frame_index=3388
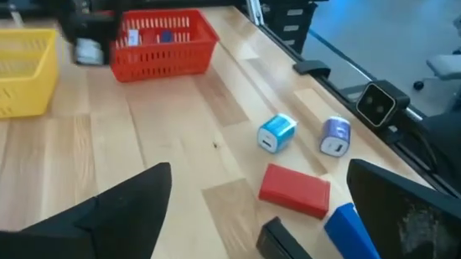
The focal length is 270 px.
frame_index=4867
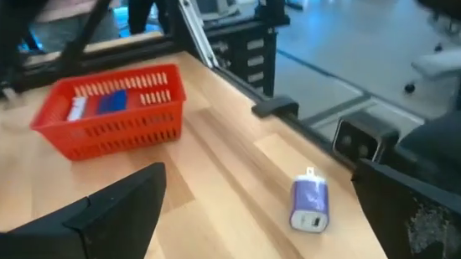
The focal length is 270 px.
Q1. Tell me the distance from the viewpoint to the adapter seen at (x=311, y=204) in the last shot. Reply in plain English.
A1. Relative to the camera, the adapter seen at (x=311, y=204) in the last shot sits at a depth of 204 mm.

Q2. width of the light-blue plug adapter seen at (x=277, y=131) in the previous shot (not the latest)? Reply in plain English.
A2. The estimated width of the light-blue plug adapter seen at (x=277, y=131) in the previous shot (not the latest) is 45 mm.

